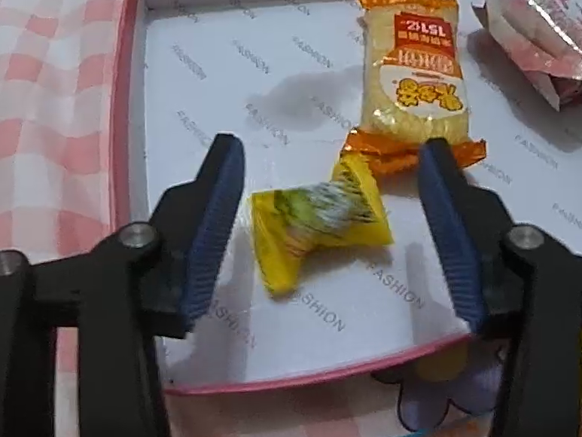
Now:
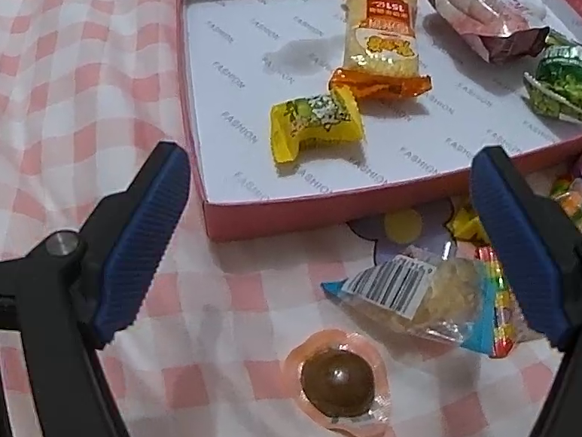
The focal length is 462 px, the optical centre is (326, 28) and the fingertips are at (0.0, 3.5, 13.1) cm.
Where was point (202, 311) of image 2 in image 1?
out of view
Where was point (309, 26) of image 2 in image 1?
[312, 53]
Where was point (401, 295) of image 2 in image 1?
out of view
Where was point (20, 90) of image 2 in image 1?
out of view
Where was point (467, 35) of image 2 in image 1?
[533, 73]
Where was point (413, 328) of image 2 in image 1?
out of view
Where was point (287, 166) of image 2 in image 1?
[281, 292]
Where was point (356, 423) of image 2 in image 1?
out of view
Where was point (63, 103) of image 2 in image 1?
out of view
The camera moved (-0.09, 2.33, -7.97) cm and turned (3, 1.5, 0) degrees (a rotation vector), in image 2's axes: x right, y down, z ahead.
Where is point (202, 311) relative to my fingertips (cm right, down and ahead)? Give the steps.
Same point in image 1: out of view, so can't triangulate
Depth ≈ 14.2 cm
Right of the camera ≈ -4.5 cm
Down from the camera ≈ 10.3 cm
Offset = (right, down, depth) − fingertips = (-4.5, 10.3, 14.2) − (0.0, 3.5, 13.1) = (-4.5, 6.8, 1.1) cm
Would the fingertips close on that exact spot? no
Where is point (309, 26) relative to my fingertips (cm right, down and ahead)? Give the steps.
Same point in image 1: (312, 53)
Lens distortion: small
Corrected for the turn = (312, 53) rotated by (-3, -1.5, 0) degrees = (300, 77)
Parallax in y = 77 − 26 = 51 px
Pixels from centre = 77 − 28 = 49 px
Depth = (focal length × move down − pixels from centre × move ahead) ÷ parallax = (462 × 2.33 − 49 × (-7.97)) ÷ 51 = (1076.46 − (-390.53)) ÷ 51 = 1466.99 ÷ 51 = 28.8 cm
Right of the camera = (x − centre x) × depth ÷ focal length = (309 − 326) × 28.8 ÷ 462 = -1.1 cm
Down from the camera = (y − centre y) × depth ÷ focal length = (26 − 28) × 28.8 ÷ 462 = -0.1 cm
Offset = (right, down, depth) − fingertips = (-1.1, -0.1, 28.8) − (0.0, 3.5, 13.1) = (-1.1, -3.6, 15.7) cm
Would the fingertips close on that exact spot? no
